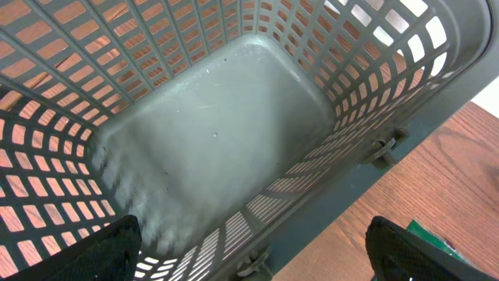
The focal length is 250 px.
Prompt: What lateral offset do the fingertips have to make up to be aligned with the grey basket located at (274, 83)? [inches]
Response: right 1.6 in

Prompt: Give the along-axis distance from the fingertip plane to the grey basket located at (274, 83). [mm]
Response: 353 mm

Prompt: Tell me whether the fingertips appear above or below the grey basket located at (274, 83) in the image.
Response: below

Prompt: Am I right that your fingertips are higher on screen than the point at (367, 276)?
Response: yes

